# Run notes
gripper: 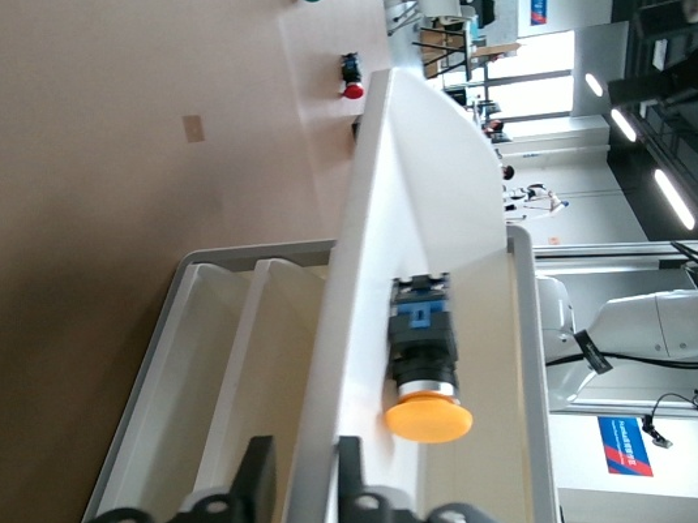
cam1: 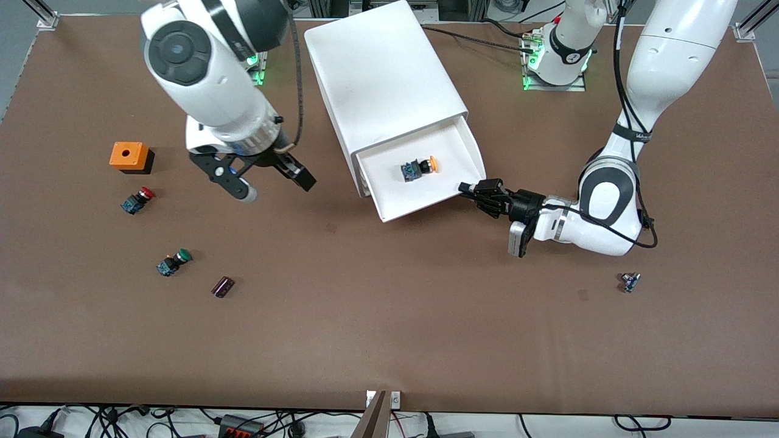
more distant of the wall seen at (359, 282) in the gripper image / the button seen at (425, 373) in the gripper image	The button.
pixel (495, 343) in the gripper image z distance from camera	332 millimeters.
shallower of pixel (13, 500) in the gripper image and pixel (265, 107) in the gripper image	Pixel (13, 500) in the gripper image.
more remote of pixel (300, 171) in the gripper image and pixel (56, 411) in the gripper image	Pixel (300, 171) in the gripper image.
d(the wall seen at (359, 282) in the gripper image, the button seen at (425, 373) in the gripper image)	66 millimeters.
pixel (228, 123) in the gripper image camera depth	526 millimeters.
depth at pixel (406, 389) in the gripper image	235 millimeters.
